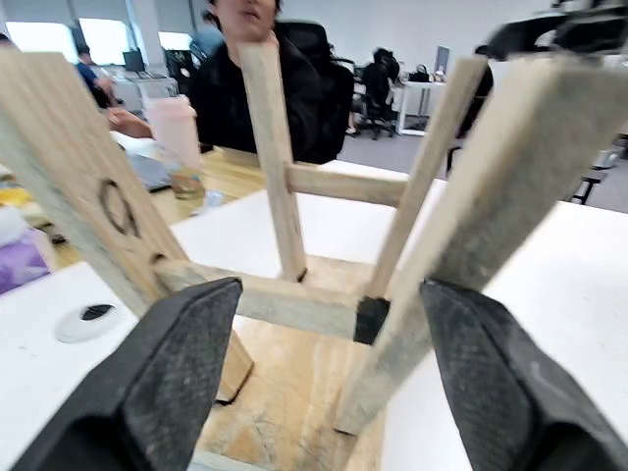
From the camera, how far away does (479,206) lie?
0.078m

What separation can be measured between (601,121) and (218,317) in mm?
102

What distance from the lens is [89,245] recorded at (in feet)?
0.380

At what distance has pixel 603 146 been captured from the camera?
6.4 centimetres

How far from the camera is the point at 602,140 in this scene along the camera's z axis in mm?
64

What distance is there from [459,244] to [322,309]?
0.062m

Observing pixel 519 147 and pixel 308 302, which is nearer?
pixel 519 147

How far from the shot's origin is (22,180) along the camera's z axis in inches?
3.81

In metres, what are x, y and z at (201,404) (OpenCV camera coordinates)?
(-0.030, 0.036, 0.073)

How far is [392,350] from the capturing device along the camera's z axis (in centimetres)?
11.6

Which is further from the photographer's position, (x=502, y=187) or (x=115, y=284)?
(x=115, y=284)

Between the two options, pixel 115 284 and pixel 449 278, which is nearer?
pixel 449 278

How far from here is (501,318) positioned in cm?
6.8

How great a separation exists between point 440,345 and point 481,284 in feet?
0.074

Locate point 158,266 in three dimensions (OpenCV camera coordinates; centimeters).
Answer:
(-7.2, 0.4, 13.1)

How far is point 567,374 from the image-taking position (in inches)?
2.30

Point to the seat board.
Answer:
[284,406]

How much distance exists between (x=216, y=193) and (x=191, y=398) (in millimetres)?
618
